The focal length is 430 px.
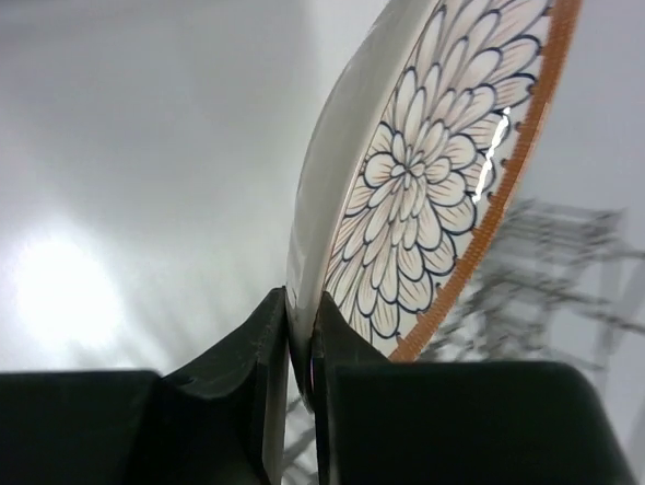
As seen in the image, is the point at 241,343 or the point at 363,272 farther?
the point at 363,272

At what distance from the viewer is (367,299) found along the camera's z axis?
0.193 meters

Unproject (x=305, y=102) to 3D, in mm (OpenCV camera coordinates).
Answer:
(-13, -106, 324)

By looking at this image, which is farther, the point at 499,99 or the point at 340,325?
the point at 499,99

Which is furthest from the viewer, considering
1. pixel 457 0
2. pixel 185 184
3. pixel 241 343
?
pixel 185 184

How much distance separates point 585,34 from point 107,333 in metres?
0.500

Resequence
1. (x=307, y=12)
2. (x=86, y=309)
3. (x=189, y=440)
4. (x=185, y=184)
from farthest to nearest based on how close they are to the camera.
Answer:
(x=307, y=12), (x=185, y=184), (x=86, y=309), (x=189, y=440)

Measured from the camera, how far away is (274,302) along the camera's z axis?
0.123 meters

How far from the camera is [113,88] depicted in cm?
23.3

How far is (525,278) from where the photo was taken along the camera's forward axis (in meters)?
0.615

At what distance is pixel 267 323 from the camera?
0.105 metres

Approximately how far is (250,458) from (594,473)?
0.153ft

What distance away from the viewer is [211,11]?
263mm

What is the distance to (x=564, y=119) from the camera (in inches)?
18.75

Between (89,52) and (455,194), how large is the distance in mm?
203

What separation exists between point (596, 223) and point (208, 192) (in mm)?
463

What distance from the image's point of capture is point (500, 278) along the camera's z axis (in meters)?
0.637

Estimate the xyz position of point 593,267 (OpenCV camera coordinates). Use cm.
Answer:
(34.4, 3.2, 54.1)

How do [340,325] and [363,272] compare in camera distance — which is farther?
[363,272]

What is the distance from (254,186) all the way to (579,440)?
292 mm

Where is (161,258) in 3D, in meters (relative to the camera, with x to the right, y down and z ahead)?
(-0.102, 0.010, 0.270)

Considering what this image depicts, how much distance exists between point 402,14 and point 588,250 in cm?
53.9

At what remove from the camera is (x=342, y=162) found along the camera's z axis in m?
0.101
